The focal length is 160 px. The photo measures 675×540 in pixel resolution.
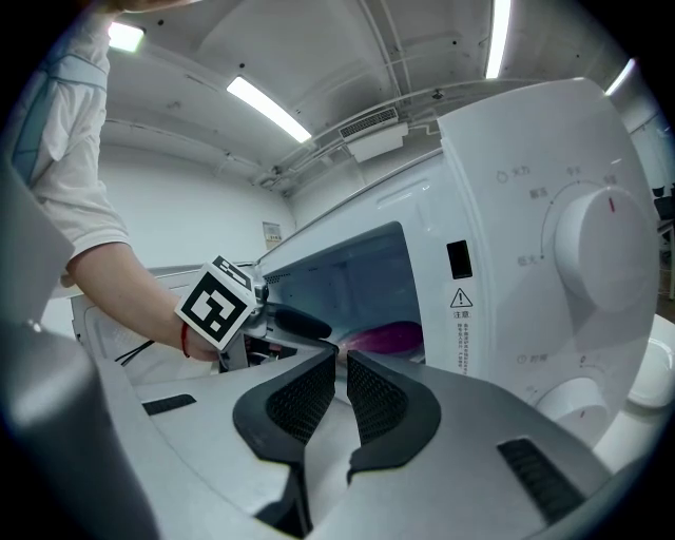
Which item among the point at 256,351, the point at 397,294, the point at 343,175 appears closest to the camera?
the point at 256,351

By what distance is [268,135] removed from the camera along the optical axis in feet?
6.82

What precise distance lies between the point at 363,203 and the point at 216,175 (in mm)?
3317

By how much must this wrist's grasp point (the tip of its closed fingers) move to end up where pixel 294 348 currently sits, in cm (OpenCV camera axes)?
(-4.4, 4.1, 6.5)

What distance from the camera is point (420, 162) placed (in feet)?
0.28

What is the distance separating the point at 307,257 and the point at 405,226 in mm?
125

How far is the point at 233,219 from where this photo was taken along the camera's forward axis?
2.40 meters

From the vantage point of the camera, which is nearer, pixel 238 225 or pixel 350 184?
pixel 238 225

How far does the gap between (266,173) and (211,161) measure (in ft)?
3.38

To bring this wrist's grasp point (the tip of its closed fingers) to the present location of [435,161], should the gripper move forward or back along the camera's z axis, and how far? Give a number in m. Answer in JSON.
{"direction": "back", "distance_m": 0.027}

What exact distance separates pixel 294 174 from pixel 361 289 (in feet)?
11.63

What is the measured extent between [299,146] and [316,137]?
21.32 inches

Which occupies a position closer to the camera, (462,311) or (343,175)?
(462,311)

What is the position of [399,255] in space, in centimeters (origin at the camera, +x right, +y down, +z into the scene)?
(15.1, -3.2, 38.1)

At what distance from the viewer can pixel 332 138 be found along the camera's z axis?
2.39m

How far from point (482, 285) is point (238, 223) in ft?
10.29

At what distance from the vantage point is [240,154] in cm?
210.8

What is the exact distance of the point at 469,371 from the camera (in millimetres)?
81

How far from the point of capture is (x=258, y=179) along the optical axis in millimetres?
2804

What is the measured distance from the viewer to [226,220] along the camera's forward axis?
227.6 cm

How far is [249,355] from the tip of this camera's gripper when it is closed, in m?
0.12

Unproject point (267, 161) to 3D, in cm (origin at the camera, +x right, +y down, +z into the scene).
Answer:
(-140.7, -212.2, 266.5)

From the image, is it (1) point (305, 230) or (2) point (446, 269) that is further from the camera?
(1) point (305, 230)

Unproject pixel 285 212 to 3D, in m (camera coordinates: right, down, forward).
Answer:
(-1.262, -1.340, 3.579)

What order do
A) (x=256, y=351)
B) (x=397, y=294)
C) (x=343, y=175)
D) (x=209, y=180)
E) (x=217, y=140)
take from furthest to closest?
(x=343, y=175) > (x=209, y=180) > (x=217, y=140) > (x=397, y=294) > (x=256, y=351)

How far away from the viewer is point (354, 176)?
2892 millimetres

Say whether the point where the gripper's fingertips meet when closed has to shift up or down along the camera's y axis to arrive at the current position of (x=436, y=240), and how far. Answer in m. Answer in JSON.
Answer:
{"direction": "up", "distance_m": 0.071}
